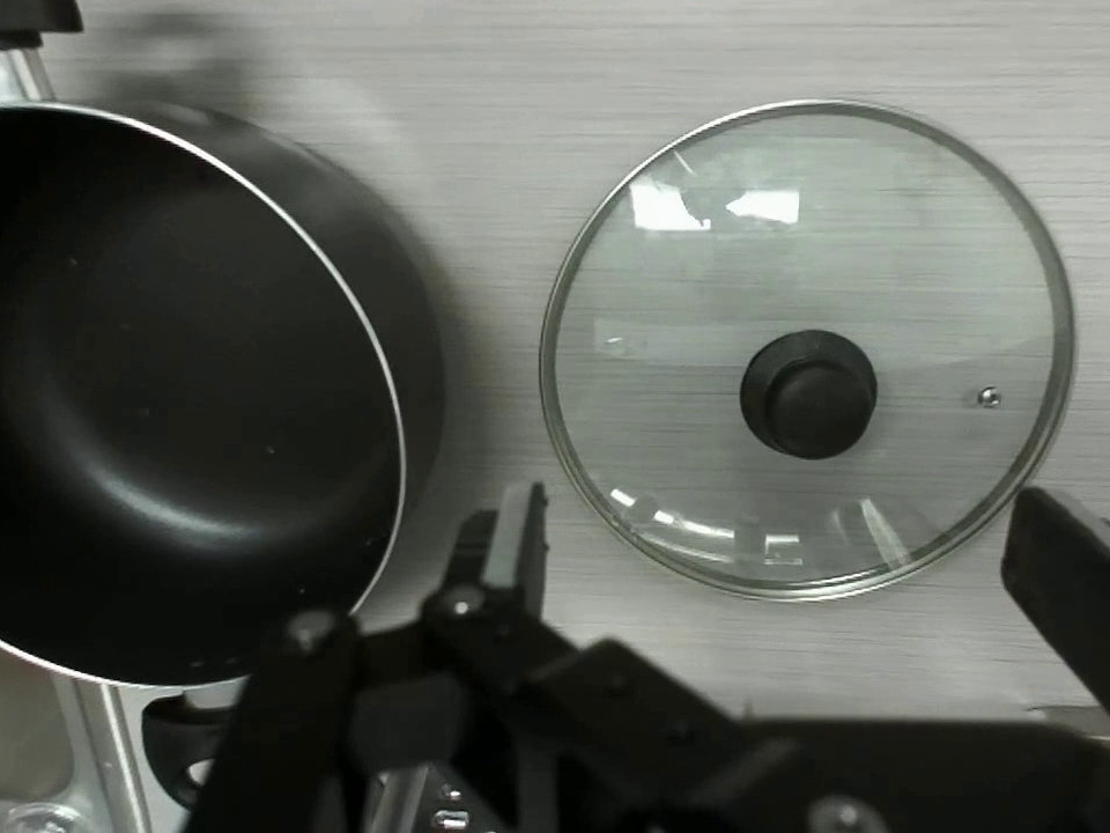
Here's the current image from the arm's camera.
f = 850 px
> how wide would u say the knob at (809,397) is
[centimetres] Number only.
5.7
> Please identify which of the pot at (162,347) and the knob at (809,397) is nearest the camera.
knob
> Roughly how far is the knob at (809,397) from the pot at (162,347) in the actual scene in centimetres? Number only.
32.4
